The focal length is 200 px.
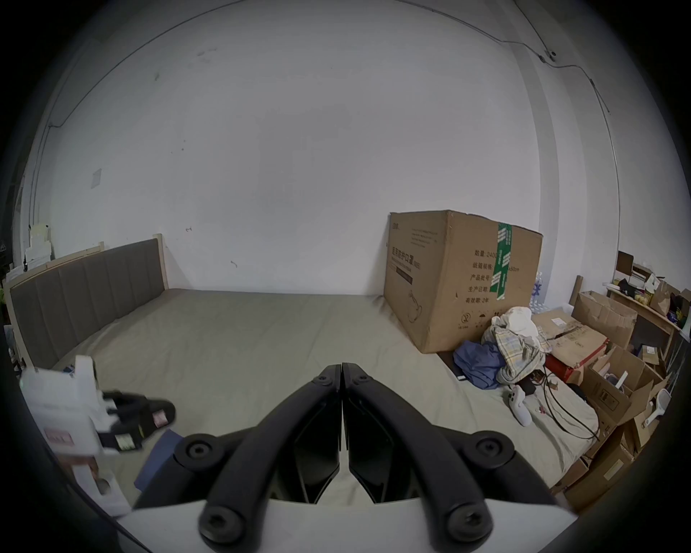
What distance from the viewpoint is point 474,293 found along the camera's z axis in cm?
62.0

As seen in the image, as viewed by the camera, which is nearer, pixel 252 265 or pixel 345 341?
pixel 345 341

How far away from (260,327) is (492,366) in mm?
865

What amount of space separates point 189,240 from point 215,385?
3.407ft

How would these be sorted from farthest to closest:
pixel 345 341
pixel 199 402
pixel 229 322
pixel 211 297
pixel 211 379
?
pixel 211 297 → pixel 229 322 → pixel 345 341 → pixel 211 379 → pixel 199 402

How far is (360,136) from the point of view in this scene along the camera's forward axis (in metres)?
0.992

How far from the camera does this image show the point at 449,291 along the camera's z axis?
61.2cm

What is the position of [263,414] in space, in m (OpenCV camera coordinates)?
(-0.193, 0.325, 0.389)

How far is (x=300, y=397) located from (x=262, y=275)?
119.4 centimetres

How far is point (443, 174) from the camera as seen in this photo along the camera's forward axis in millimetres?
1086

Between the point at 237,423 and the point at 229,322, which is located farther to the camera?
the point at 229,322

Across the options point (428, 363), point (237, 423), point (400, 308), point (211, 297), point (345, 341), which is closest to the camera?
point (237, 423)

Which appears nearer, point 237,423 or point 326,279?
point 237,423

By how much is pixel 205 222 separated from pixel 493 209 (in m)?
1.940

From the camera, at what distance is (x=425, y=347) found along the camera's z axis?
26.47 inches

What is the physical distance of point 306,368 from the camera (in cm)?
57.6

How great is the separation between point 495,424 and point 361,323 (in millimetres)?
653

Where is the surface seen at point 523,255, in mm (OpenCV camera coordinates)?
(695, -86, 599)

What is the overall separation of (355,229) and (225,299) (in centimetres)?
83.9

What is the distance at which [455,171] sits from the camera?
108.5 centimetres

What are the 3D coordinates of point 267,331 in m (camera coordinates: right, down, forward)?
(-0.308, 0.215, 0.752)

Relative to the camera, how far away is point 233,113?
0.862 metres

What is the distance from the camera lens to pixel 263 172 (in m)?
1.004
